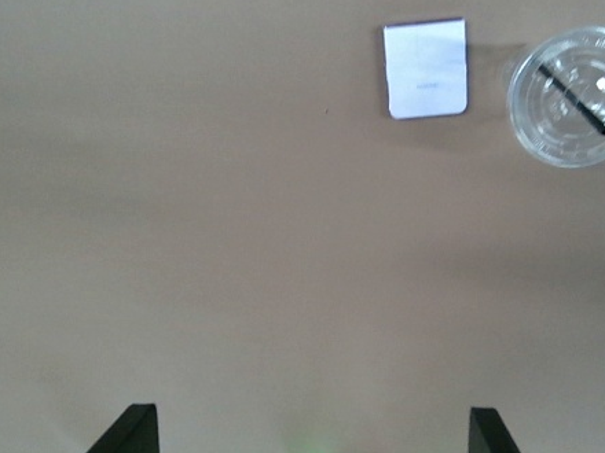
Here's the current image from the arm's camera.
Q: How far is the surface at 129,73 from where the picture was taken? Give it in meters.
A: 0.551 m, roughly.
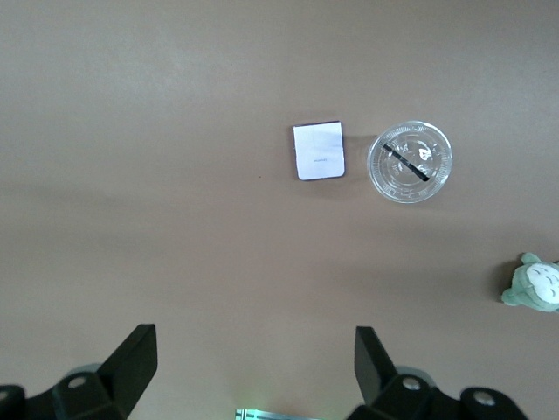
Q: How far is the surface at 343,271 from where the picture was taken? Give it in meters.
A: 0.591 m, roughly.
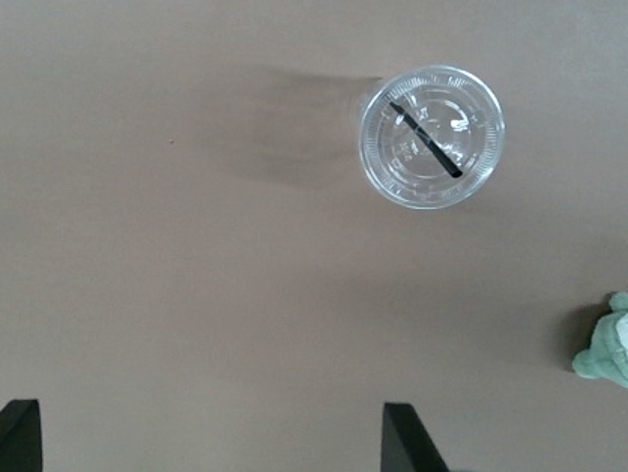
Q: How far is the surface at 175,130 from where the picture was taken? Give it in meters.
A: 0.518 m, roughly.
